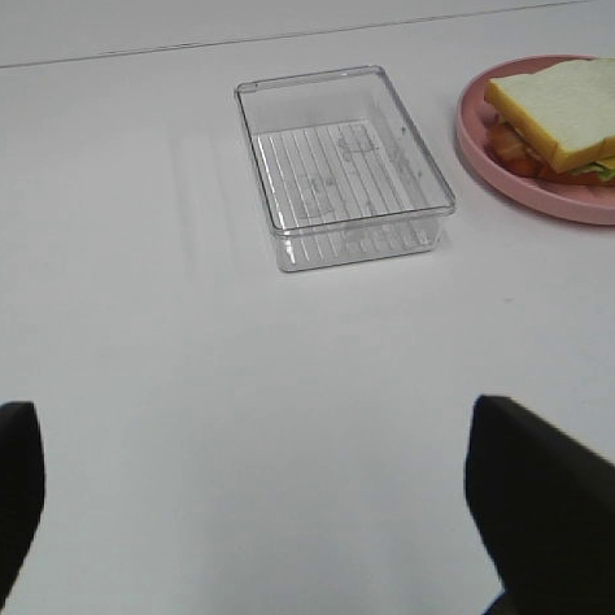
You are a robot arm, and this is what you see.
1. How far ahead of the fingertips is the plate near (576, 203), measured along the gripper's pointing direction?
35.8 cm
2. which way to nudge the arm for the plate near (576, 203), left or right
right
